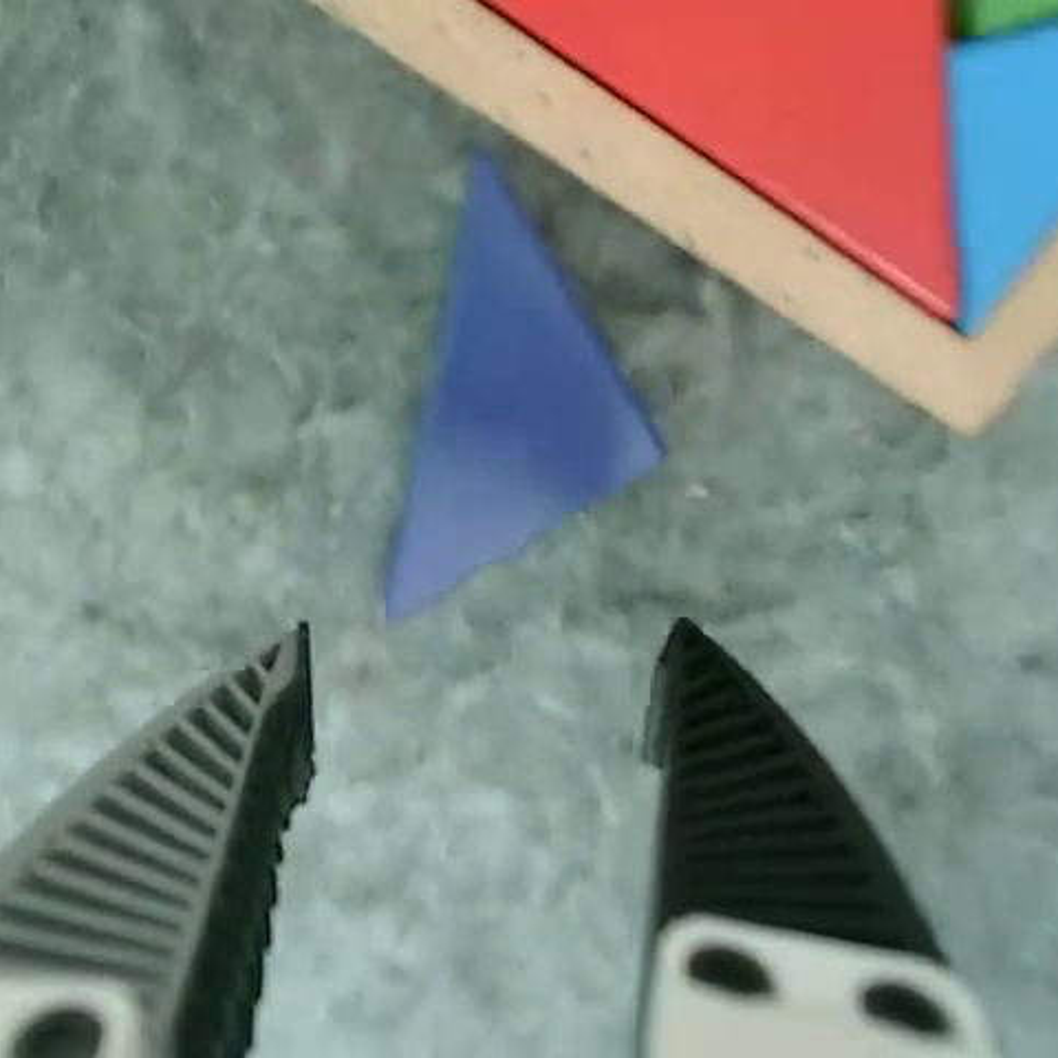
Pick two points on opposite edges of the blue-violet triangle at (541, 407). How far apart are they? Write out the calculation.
Physical span ≈ 3.2 cm
Edges: (433, 385), (658, 432)
Span in pixels = √((658 - 433)² + (432 - 385)²) = 230 px
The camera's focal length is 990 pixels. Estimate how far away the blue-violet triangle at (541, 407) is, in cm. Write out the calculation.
Distance = focal length × physical span / span in pixels = 990 × 3.2 / 230 = 13.8 cm
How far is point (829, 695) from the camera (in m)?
0.160
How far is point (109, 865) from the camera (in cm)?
8.8
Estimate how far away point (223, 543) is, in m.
0.155
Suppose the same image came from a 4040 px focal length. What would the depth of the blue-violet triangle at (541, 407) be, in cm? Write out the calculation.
Distance = focal length × physical span / span in pixels = 4040 × 3.2 / 230 = 56.2 cm
